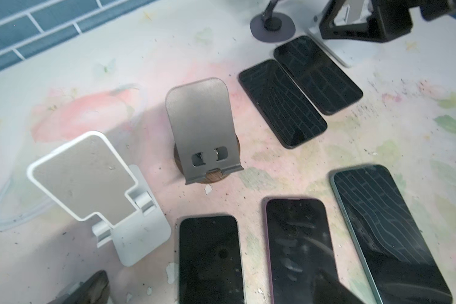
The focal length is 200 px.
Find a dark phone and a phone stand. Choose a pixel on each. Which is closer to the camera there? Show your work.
Dark phone: pixel (210, 266), depth ≈ 22.9 cm
Phone stand: pixel (83, 175), depth ≈ 17.6 cm
Compare the depths: 17.6 < 22.9
Closer to the camera: phone stand
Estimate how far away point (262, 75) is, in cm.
33.0
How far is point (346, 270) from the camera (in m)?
0.224
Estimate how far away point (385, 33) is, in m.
0.128
